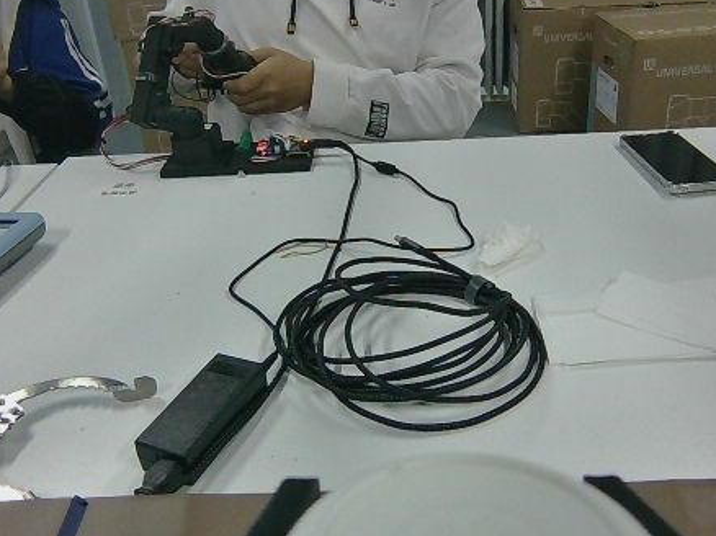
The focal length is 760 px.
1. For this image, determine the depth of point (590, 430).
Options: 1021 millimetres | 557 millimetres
557 millimetres
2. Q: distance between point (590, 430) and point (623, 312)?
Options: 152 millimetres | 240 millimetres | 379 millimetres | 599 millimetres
152 millimetres
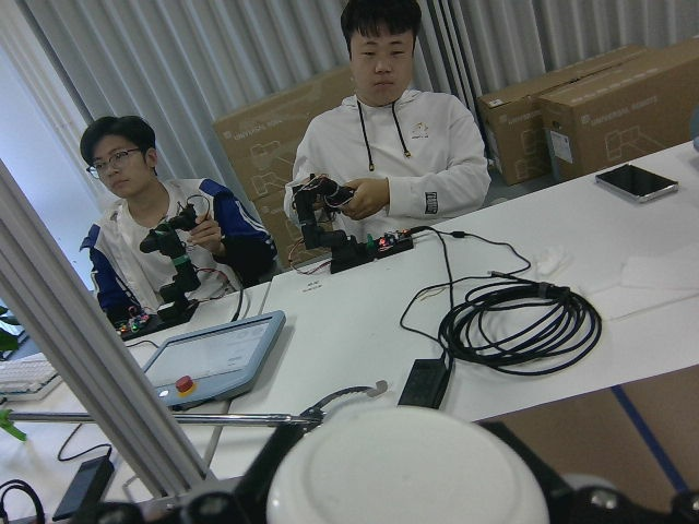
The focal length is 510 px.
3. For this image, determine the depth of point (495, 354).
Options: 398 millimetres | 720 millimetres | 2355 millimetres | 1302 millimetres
720 millimetres
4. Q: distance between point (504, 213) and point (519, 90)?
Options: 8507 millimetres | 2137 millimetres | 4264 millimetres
2137 millimetres
